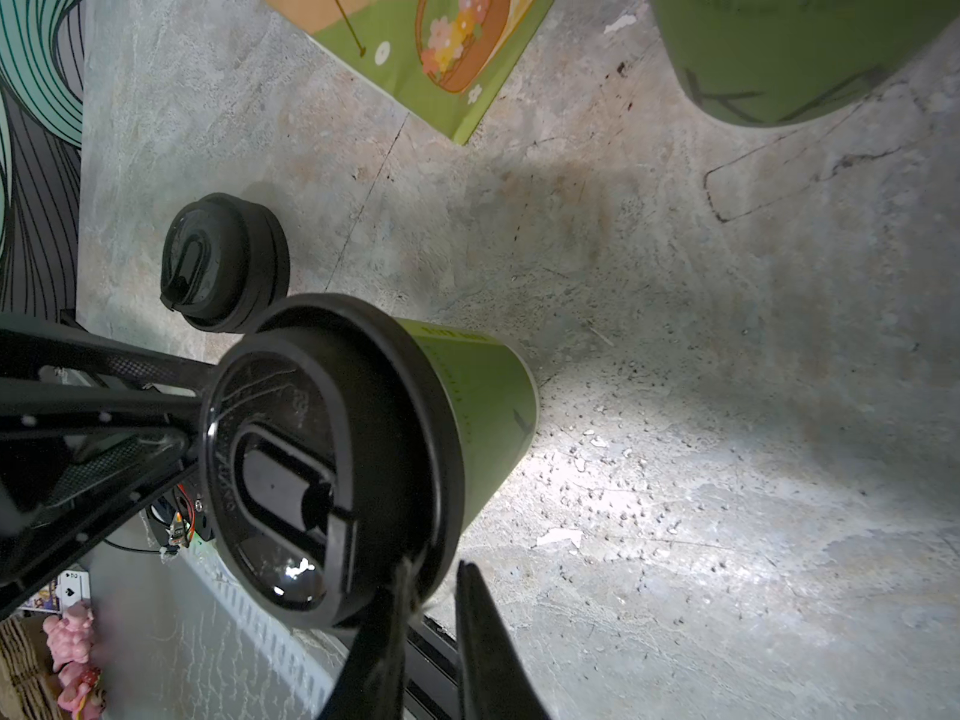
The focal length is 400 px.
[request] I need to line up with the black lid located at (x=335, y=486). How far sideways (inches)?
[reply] 0.8 inches to the left
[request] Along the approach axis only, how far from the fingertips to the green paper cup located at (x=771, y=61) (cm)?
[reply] Roughly 4.7 centimeters
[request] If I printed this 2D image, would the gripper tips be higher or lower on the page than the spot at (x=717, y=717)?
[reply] Higher
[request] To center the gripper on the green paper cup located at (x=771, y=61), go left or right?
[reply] Right
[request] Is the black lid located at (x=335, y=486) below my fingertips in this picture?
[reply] No
